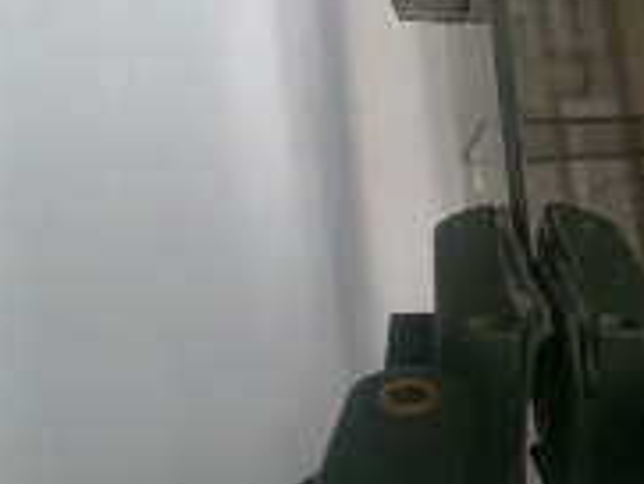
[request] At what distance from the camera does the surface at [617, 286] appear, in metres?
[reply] Around 0.080 metres.
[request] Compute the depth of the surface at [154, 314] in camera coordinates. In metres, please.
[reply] Looks like 0.194 metres.
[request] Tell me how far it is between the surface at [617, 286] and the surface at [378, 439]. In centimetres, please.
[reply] The distance is about 3.2 centimetres.
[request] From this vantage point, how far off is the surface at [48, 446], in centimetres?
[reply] 18.8 centimetres or so.
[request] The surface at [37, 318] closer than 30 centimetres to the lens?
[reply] yes
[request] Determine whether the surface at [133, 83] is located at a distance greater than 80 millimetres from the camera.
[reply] yes
